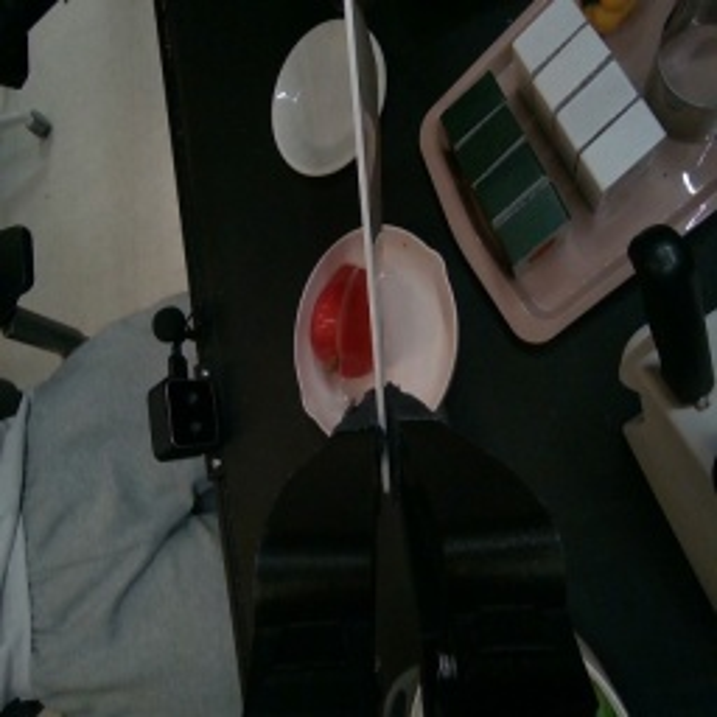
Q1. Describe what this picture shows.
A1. A black gripper holds a long, thin blade over a dark table with pale dishes, one holding red pieces, and a pink tray of green and white blocks.

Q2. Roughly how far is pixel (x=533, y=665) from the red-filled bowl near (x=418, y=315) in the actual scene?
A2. approx. 25.5cm

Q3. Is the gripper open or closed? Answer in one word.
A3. Closed

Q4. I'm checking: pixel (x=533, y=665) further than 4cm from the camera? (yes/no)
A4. yes

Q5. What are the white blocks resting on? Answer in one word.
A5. Tray

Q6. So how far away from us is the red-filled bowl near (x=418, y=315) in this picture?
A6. approx. 31.4cm

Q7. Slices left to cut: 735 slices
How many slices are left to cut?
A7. There are 735 slices left to cut.

